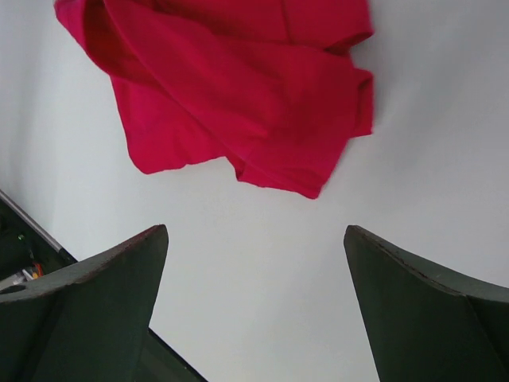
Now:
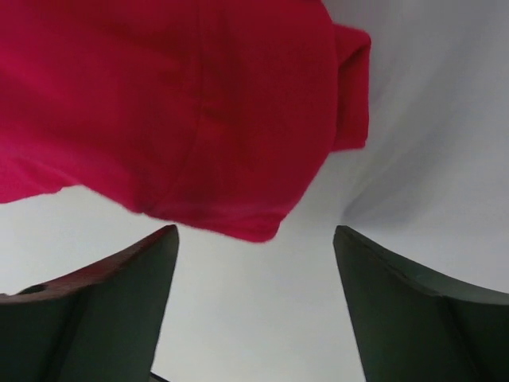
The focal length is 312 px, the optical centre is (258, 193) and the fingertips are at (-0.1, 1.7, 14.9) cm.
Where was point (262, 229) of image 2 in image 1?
[311, 186]
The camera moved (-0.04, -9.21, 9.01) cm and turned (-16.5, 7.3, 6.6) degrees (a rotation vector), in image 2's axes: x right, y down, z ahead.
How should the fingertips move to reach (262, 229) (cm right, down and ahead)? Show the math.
Same point in image 1: (311, 186)
Lens distortion: small
Corrected for the turn = (311, 186) rotated by (16.5, -7.3, -6.6) degrees = (266, 90)
Disparity in y = 90 - 229 = -139 px
Pixels from centre = 90 - 193 = -103 px
Depth = (focal length * move down - pixels from centre * move ahead) / disparity = (312 * (-9.21) - (-103) * 9.01) / (-139) = (-2873.52 - (-928.03)) / (-139) = -1945.49 / (-139) = 14.0 cm
Right of the camera = (x - centre x) * depth / focal length = (262 - 258) * 14.0 / 312 = 0.2 cm
Down from the camera = (y - centre y) * depth / focal length = (229 - 193) * 14.0 / 312 = 1.6 cm
Offset = (right, down, depth) - fingertips = (0.2, 1.6, 14.0) - (-0.1, 1.7, 14.9) = (0.3, -0.1, -0.9) cm
If I closed now, would that point be between the fingertips? yes
